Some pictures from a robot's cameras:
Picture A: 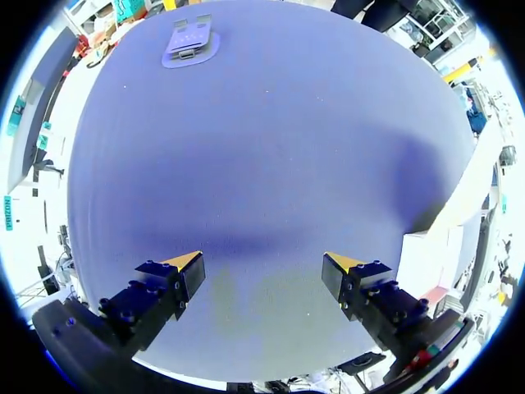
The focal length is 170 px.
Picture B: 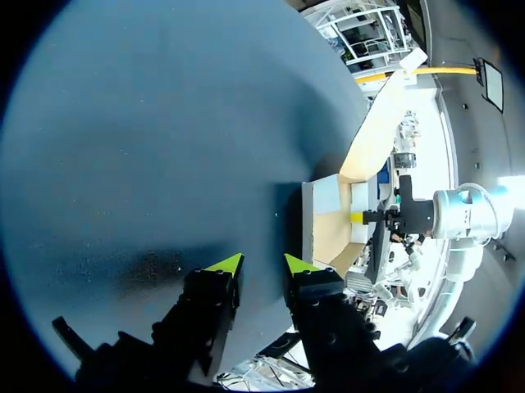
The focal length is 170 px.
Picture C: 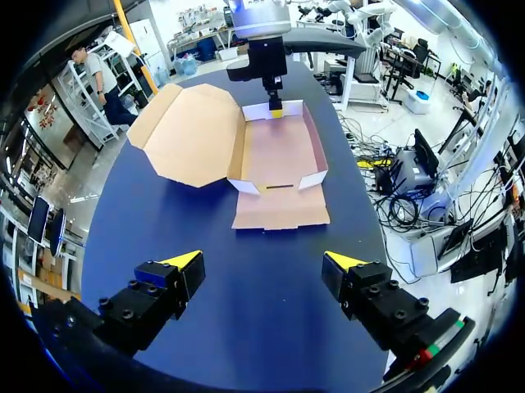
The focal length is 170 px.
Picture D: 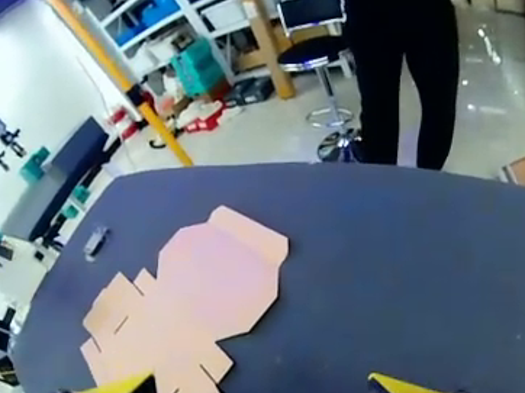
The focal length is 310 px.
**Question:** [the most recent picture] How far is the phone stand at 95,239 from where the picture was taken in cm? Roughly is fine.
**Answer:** 69

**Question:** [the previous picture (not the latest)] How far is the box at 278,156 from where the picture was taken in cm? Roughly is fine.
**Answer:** 31

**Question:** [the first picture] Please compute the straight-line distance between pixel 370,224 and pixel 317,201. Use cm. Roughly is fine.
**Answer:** 8

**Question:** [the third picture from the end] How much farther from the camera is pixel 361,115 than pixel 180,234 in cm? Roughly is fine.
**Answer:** 41

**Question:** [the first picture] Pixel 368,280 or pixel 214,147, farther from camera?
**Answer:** pixel 214,147

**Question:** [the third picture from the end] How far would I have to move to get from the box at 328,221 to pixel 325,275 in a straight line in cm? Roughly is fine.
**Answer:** 19

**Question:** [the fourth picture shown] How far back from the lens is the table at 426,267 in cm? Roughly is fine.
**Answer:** 33

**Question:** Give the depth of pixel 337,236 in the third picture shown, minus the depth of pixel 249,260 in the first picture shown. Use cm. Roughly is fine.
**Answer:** 7

